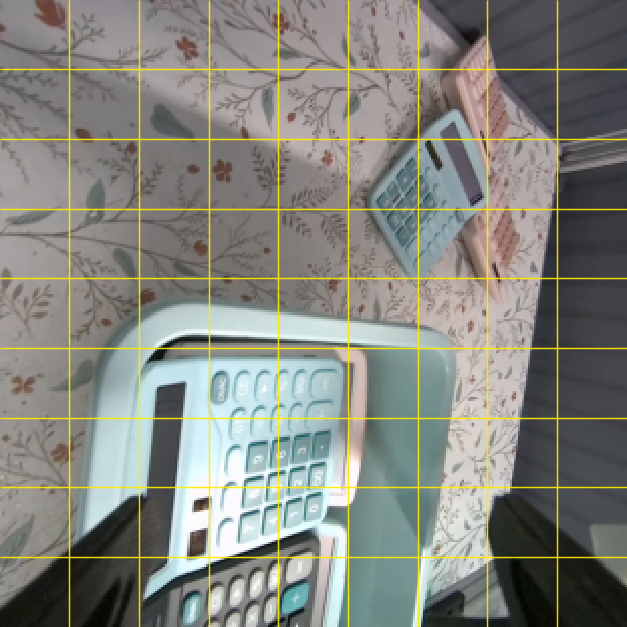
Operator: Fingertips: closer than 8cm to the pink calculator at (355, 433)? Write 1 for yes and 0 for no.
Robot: 0
